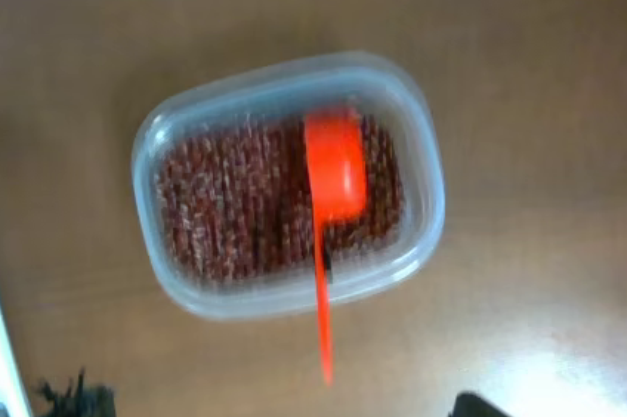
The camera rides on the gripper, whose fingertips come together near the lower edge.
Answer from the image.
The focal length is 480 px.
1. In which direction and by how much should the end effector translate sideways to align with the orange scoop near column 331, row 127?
Right by 2.2 cm
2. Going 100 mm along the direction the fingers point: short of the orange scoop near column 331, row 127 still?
Yep
